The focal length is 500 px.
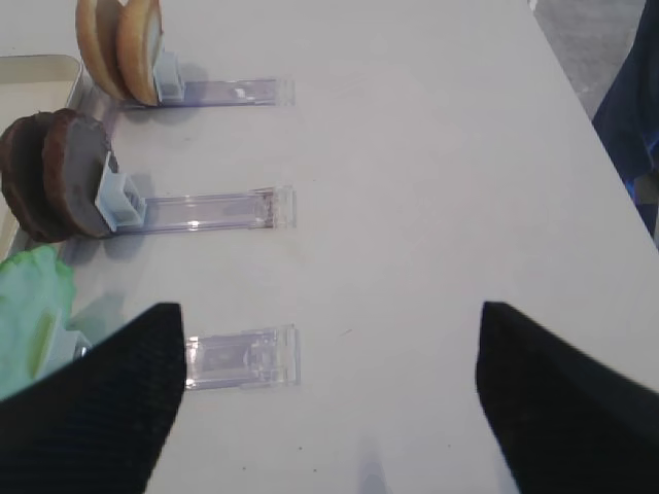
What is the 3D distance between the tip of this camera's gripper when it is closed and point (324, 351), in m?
0.22

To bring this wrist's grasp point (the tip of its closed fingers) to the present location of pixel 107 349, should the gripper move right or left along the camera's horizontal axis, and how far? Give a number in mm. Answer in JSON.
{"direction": "left", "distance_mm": 41}

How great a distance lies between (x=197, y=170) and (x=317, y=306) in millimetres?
171

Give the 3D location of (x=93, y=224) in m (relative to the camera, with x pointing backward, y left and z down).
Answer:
(-0.356, 0.168, -0.004)

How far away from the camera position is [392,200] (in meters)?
0.41

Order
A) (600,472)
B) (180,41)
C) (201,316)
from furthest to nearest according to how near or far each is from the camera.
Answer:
(180,41) → (201,316) → (600,472)

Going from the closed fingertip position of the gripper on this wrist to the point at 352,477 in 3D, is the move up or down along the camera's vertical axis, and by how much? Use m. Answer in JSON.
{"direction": "down", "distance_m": 0.117}

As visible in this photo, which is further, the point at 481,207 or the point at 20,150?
the point at 481,207

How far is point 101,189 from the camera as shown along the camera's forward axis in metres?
0.36

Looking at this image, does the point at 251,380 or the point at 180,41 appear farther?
the point at 180,41

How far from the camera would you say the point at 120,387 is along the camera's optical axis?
0.09m

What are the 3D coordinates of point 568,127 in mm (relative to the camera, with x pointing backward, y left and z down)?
(-460, -215, -95)

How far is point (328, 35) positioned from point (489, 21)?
0.591ft

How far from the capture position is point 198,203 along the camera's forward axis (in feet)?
1.36

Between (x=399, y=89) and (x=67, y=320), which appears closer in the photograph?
(x=67, y=320)

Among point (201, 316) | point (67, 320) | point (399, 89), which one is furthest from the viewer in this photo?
point (399, 89)

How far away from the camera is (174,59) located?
46.8cm

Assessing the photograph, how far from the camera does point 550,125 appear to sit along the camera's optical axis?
46.3 cm

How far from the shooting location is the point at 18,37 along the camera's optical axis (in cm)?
55.8

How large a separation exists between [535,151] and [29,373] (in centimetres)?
40.8

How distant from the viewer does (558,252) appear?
0.38 meters

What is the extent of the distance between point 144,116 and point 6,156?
0.17 metres

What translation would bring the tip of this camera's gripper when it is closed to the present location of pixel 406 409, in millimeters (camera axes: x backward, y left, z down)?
(-192, -46, 86)

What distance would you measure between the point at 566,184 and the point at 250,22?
379 mm

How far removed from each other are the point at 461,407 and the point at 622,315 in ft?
0.44

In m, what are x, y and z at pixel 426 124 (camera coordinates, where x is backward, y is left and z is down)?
(-0.467, -0.088, -0.100)

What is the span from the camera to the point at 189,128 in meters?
0.47
